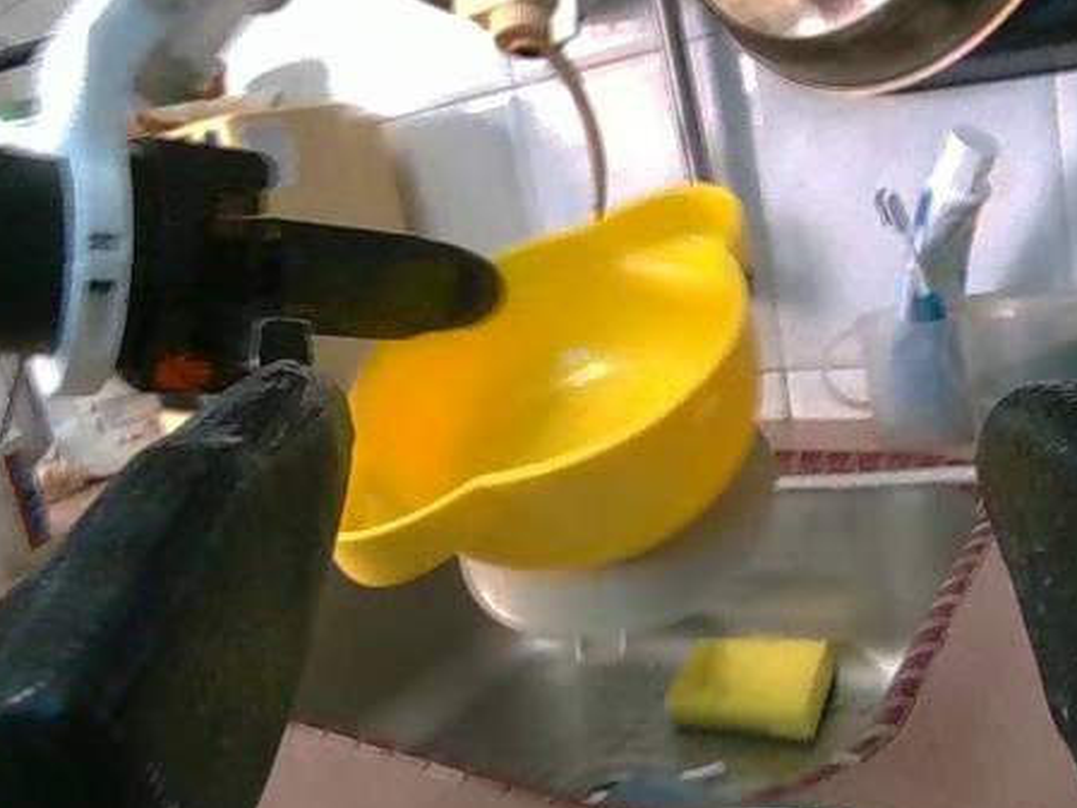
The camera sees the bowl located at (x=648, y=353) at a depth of 271 millimeters.
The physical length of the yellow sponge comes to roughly 92 millimeters.
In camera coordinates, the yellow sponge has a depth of 589 millimeters.
